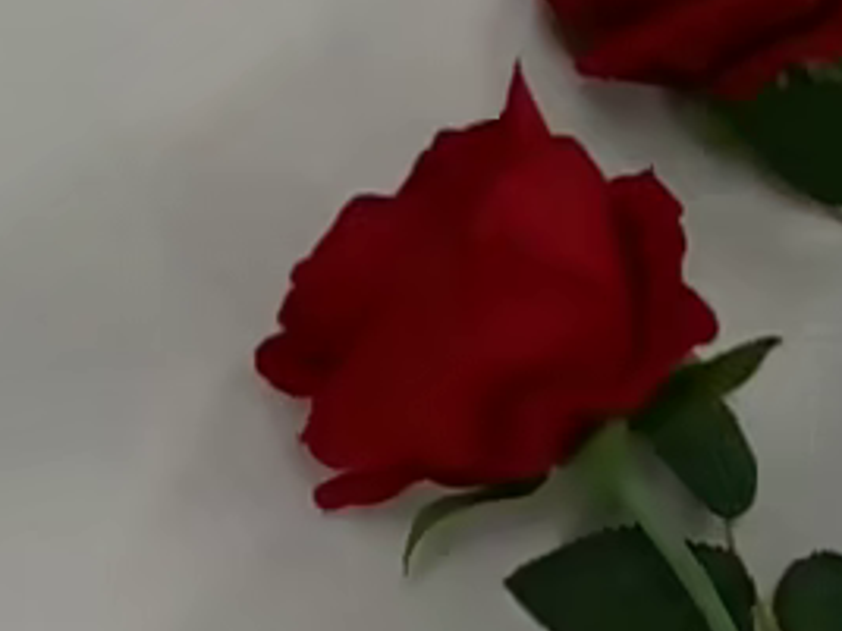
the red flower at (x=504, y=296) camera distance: 207mm.
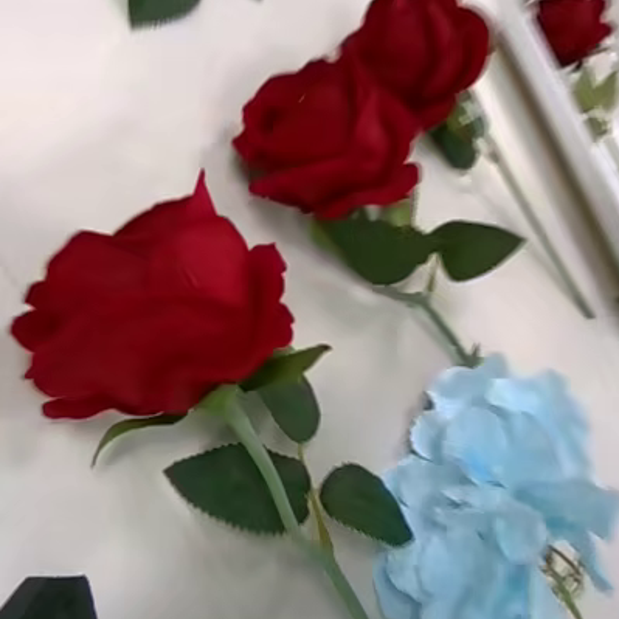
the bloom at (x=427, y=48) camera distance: 348mm.
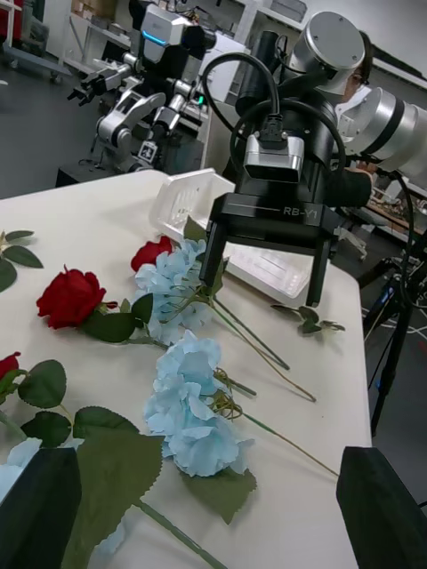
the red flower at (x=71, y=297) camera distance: 407mm.
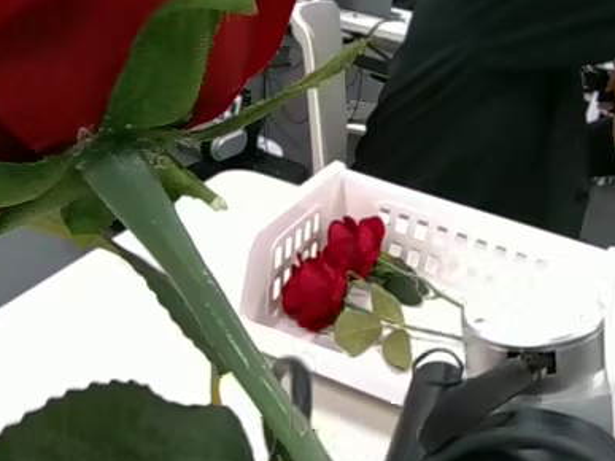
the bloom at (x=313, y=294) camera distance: 634mm.
